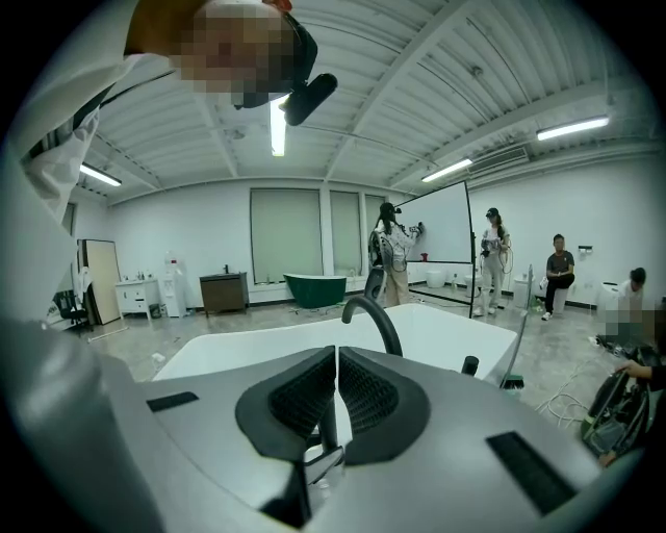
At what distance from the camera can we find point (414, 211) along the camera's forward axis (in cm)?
361.8

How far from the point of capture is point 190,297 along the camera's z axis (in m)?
4.245

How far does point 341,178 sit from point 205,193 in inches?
200.09

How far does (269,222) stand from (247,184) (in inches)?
66.97

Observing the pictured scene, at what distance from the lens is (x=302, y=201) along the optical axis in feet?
17.641

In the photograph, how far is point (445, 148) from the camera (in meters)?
3.692

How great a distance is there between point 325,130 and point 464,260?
4510mm

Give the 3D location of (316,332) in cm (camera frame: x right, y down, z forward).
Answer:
(-12.8, 51.6, 113.8)

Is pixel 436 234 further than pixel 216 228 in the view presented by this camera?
No

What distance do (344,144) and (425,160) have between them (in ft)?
8.838

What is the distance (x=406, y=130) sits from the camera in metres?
3.438

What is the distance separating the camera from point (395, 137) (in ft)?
12.287

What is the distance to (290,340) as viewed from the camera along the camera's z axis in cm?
109.8

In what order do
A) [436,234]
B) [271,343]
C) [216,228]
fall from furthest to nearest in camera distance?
[216,228], [436,234], [271,343]

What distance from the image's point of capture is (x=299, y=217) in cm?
532.7

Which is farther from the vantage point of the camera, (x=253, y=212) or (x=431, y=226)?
(x=253, y=212)

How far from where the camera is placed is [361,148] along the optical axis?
4.141m

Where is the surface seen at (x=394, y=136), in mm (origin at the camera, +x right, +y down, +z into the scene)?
(1818, -3806, 3715)

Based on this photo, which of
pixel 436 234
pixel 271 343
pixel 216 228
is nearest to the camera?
pixel 271 343

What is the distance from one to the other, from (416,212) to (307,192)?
3840mm

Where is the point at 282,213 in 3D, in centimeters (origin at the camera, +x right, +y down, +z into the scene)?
(-178.2, -178.5, 518.5)

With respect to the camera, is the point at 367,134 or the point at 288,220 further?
the point at 288,220

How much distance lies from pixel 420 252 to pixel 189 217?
740.8 centimetres
